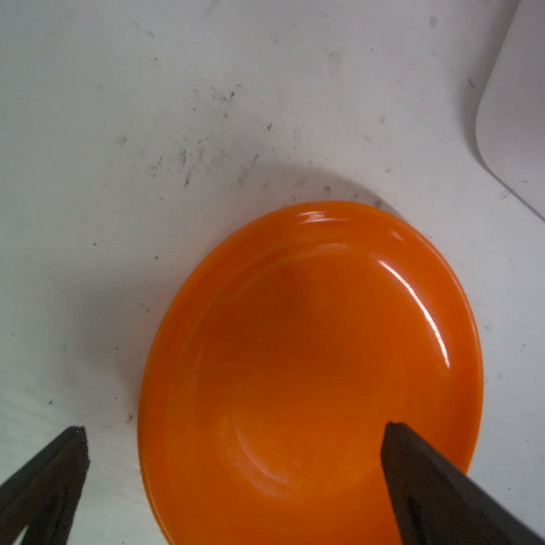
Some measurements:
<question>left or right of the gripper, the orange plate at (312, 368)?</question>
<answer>right</answer>
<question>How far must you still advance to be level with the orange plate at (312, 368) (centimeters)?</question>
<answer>3.8</answer>
